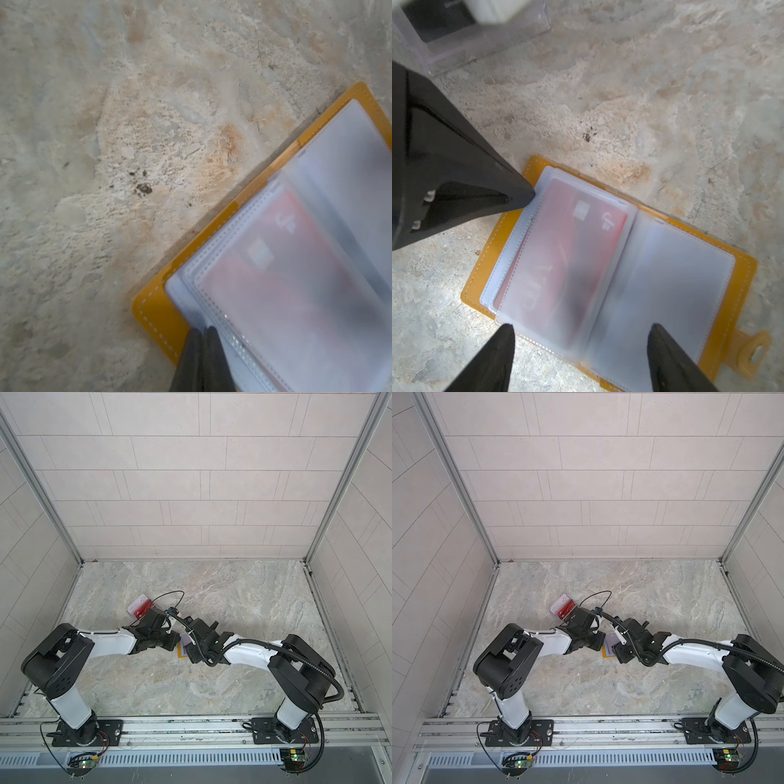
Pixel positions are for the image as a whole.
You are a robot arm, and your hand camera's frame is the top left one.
In image terms, is the red credit card seen at (279, 264) left of the end effector? Write 1 for yes and 0 for no. 0
Robot self-check: advance 10 millimetres in gripper direction; still short of the red credit card seen at (279, 264)? Write 1 for yes and 0 for no. 1
